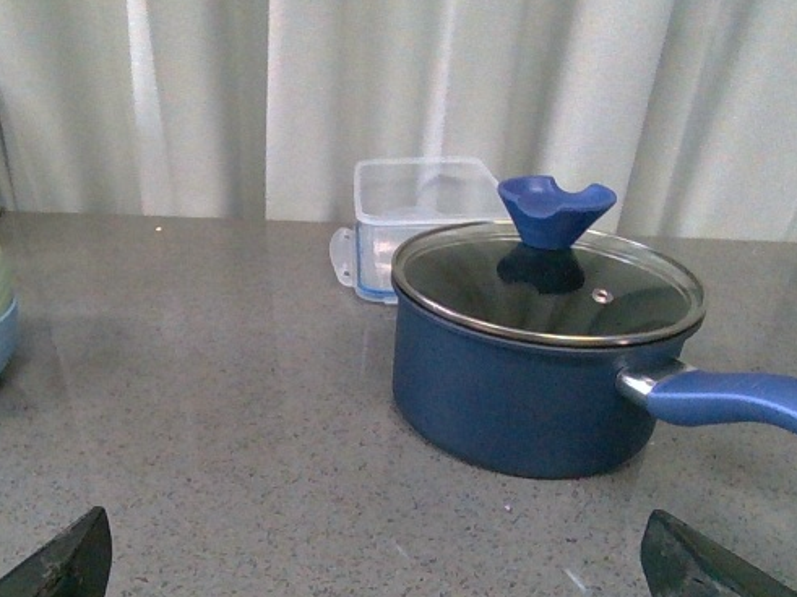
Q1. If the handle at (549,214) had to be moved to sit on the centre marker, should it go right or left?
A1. Left.

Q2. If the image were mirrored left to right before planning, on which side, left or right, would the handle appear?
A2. Left.

